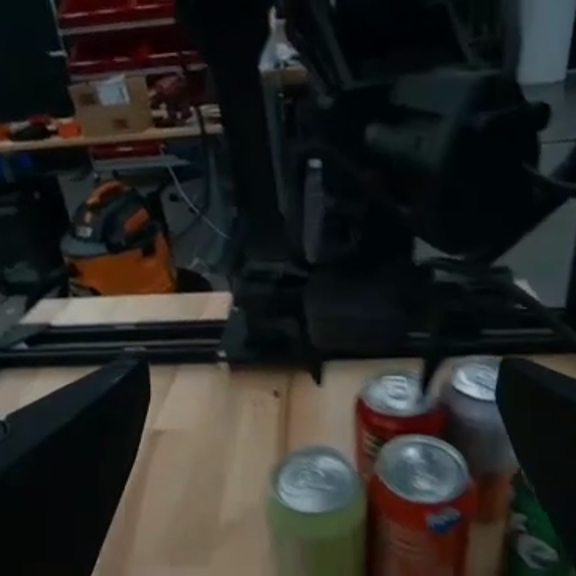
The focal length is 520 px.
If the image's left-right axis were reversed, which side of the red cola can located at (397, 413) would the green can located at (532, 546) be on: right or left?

left

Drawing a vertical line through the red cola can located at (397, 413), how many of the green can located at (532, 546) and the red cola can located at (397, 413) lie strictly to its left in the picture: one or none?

none

